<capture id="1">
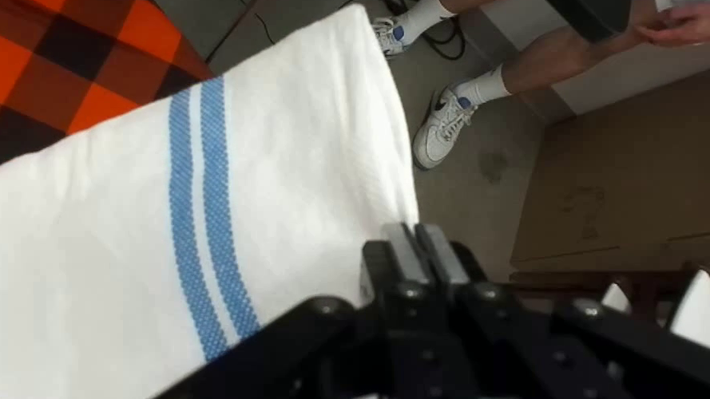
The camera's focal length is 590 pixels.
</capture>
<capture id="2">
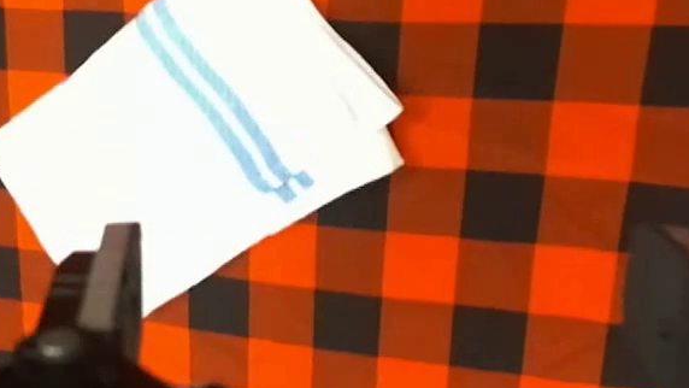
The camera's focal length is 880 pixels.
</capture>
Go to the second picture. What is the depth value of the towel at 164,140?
about 21 inches
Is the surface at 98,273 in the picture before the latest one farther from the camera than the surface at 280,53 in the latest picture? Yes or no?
no
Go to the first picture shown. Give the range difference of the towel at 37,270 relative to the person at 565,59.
about -49 inches
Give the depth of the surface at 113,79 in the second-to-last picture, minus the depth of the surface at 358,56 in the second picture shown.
-4 inches
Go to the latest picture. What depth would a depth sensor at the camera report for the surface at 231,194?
about 21 inches
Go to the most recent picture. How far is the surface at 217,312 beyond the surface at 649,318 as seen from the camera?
about 16 inches
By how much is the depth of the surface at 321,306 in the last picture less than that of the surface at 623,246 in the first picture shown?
35 inches
